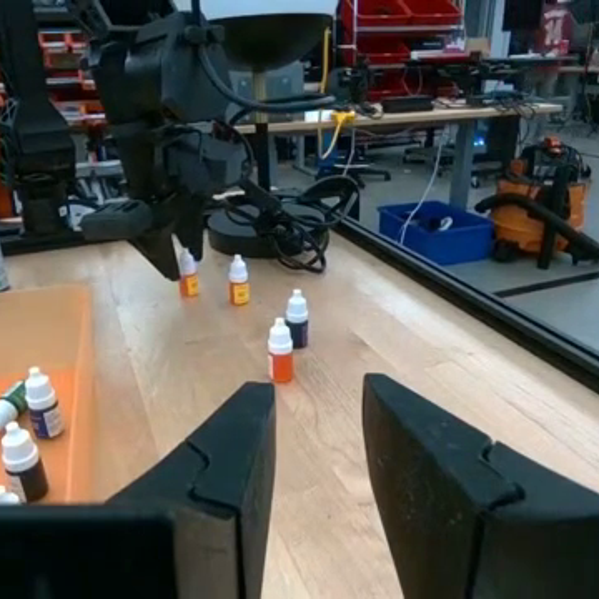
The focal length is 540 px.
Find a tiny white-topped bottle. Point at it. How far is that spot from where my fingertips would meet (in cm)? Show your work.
Where the fingertips would meet: pixel (319, 394), depth ≈ 10.9 cm
Tiny white-topped bottle: pixel (44, 413), depth ≈ 34.1 cm
Forward = object depth - fingertip depth = 34.1 - 10.9 = 23.2 cm
Right of the fingertips ≈ -15.3 cm
Down from the fingertips ≈ 5.2 cm
Total distance = √(forward² + right² + down²) = √(23.2² + (-15.3)² + 5.2²) = 28.3 cm
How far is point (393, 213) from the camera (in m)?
2.871
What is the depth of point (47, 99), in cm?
62.0
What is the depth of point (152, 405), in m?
0.377
